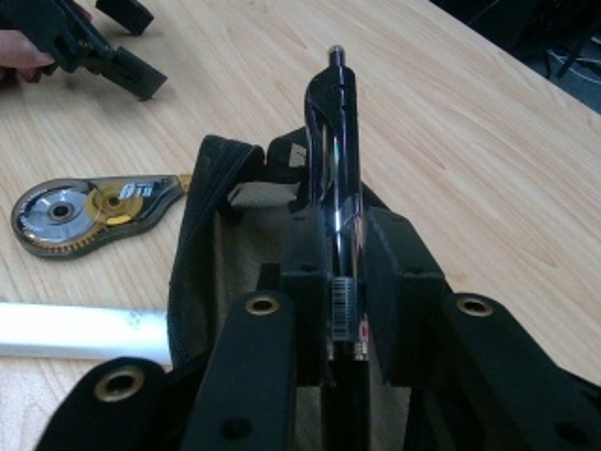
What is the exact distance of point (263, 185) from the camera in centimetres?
24.5

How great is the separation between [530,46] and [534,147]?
1.484m

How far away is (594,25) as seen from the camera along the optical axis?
1347 millimetres

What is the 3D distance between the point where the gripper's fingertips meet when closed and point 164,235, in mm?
154

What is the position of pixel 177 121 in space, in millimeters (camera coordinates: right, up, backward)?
(-90, 76, -299)

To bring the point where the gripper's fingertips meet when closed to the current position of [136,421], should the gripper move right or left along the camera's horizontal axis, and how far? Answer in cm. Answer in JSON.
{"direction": "left", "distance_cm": 3.1}

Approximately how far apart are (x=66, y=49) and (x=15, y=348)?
175 millimetres

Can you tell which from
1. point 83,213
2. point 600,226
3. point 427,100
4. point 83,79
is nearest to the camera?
point 83,213

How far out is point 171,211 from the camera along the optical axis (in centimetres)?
24.9

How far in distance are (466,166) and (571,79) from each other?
5.364 ft

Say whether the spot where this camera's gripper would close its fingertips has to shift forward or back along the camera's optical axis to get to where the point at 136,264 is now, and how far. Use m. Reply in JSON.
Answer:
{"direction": "forward", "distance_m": 0.113}

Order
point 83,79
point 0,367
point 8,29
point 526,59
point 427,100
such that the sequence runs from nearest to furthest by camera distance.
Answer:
1. point 0,367
2. point 8,29
3. point 83,79
4. point 427,100
5. point 526,59

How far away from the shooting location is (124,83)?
0.284m

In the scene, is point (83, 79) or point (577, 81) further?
point (577, 81)

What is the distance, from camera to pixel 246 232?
0.244 m

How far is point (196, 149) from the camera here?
0.929 feet

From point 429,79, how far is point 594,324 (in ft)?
0.788

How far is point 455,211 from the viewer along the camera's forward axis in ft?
0.908

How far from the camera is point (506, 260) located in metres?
0.257

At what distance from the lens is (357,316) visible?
0.097 meters

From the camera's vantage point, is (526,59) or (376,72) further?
(526,59)

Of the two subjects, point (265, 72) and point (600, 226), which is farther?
point (265, 72)

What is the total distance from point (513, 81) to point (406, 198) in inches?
8.14

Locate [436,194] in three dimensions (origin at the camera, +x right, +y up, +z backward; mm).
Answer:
(95, 22, -285)

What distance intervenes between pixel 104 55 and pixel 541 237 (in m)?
0.311

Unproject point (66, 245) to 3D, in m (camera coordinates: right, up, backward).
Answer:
(-0.125, -0.011, -0.218)

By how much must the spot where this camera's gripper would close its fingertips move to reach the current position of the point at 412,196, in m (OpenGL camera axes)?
(0.067, 0.026, -0.168)
